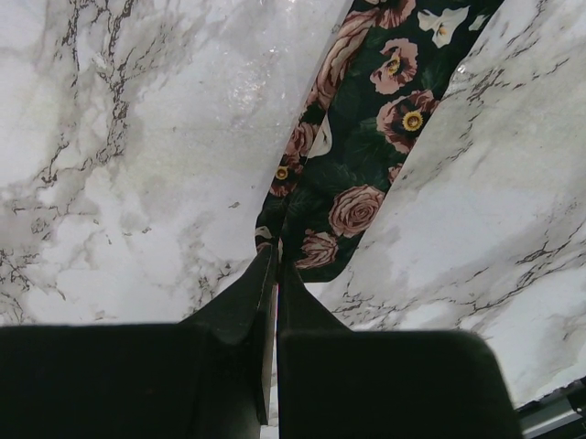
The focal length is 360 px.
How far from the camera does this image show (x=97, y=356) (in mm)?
31

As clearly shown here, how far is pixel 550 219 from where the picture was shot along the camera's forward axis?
0.16m

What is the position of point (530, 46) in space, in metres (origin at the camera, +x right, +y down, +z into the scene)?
(0.084, -0.064, 0.127)

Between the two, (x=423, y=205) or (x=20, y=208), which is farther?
(x=20, y=208)

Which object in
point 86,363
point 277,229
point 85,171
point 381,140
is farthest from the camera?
point 85,171

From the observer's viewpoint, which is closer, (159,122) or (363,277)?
(159,122)

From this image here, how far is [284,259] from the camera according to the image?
0.14m

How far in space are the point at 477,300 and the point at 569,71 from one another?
0.12m

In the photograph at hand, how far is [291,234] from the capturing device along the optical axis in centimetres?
14.2

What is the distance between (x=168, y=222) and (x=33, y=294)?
4.95 inches

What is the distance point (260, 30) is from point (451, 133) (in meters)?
0.09

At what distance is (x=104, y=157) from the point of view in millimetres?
171

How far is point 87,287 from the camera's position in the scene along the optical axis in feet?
0.74

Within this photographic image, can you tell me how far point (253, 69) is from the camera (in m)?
0.14

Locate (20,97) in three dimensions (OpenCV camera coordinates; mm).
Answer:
(-123, -56, 158)

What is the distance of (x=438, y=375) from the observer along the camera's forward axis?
1.19 inches

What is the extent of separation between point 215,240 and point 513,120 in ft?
0.49

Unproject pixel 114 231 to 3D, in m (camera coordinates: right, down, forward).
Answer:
(-0.099, 0.004, 0.196)

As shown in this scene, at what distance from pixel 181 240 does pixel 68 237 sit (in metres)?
0.07

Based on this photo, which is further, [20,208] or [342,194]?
[20,208]

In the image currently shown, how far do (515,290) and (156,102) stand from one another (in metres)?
0.20

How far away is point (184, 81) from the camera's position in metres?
0.15

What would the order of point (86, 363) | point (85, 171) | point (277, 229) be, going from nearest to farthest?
1. point (86, 363)
2. point (277, 229)
3. point (85, 171)
